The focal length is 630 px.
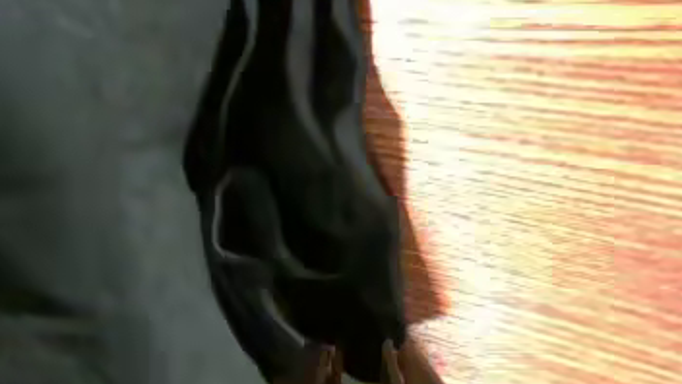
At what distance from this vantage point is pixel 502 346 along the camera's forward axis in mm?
152

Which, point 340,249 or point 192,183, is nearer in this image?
point 340,249

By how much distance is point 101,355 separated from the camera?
9.07 inches

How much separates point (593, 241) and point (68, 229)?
168mm

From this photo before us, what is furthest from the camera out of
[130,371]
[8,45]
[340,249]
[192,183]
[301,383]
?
[130,371]

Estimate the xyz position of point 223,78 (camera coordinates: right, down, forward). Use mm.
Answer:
(-30, -30, 162)

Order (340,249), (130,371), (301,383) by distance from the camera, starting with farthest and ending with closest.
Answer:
(130,371) > (340,249) > (301,383)

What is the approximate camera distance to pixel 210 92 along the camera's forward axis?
0.546 ft

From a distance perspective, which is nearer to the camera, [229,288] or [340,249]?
[340,249]

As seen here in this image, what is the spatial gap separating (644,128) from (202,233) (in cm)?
12.0

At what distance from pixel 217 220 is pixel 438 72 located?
0.077 meters

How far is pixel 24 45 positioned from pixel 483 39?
0.482ft

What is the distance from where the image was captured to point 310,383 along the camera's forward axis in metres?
0.079

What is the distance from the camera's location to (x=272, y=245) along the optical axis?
0.561ft

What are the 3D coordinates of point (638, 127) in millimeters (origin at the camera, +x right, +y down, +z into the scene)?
(58, -13, 120)

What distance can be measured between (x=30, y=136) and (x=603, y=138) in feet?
0.584

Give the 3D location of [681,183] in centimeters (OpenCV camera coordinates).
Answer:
(6.6, -0.2, 12.0)

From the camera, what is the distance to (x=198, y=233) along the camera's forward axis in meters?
0.184

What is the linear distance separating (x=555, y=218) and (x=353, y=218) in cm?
4.8

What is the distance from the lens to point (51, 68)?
0.194m

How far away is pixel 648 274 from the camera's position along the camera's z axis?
12.9cm

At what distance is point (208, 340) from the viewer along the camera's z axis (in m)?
0.198

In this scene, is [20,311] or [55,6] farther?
[20,311]
